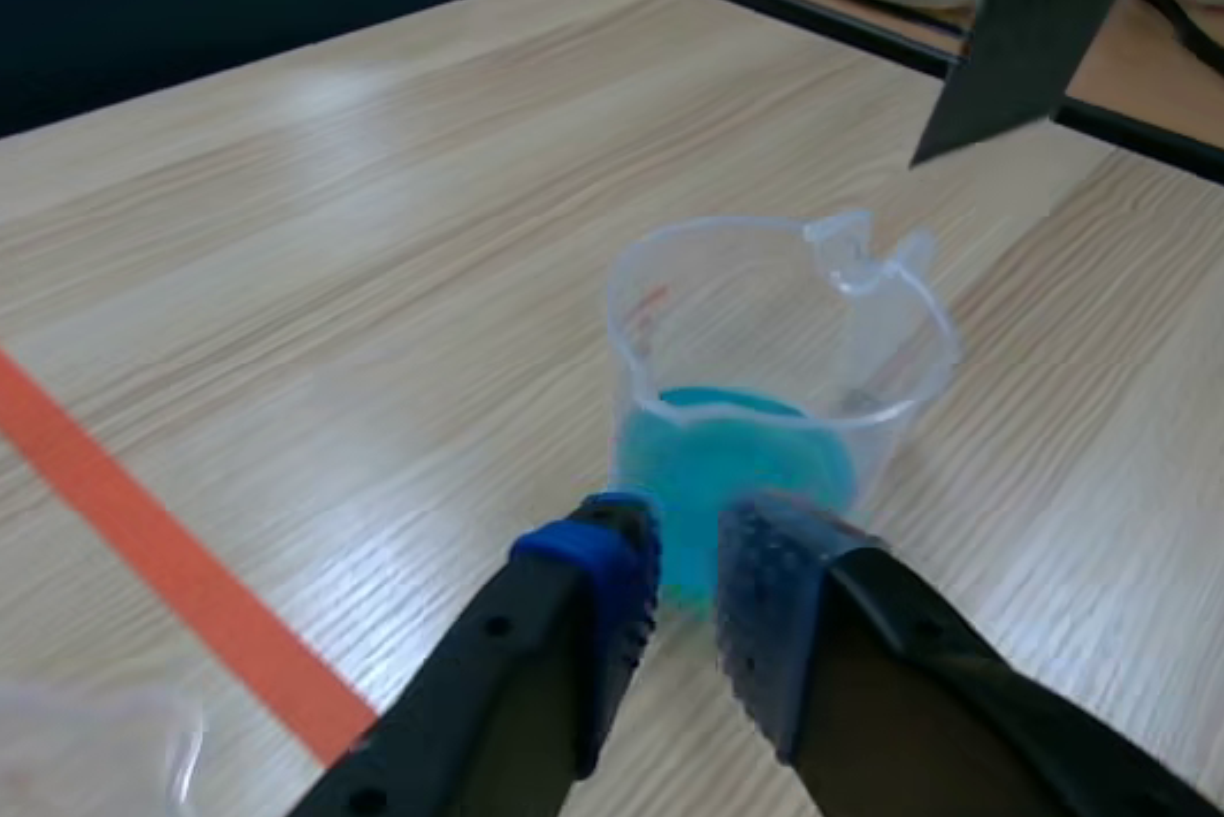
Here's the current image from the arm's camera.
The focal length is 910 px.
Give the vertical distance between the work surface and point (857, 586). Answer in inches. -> 6 in
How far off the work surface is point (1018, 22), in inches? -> 7 in
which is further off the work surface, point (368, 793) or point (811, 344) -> point (368, 793)
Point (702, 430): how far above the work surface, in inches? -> 3 in
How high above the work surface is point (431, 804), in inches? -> 7 in
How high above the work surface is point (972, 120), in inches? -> 7 in
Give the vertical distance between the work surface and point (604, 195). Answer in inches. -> 0 in
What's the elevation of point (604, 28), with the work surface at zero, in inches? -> 0 in
